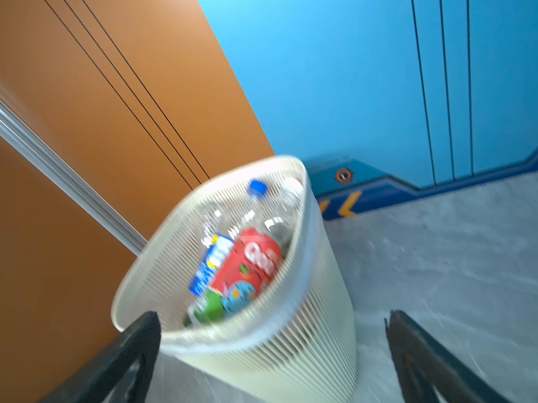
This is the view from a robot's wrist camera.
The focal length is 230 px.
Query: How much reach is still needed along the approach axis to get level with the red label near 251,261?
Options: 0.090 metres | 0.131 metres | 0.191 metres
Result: 0.131 metres
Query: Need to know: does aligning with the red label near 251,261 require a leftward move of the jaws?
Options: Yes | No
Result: Yes
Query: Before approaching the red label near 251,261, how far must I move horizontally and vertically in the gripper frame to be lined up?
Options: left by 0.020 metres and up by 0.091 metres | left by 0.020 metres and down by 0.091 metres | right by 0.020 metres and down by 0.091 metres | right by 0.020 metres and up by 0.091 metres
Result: left by 0.020 metres and down by 0.091 metres
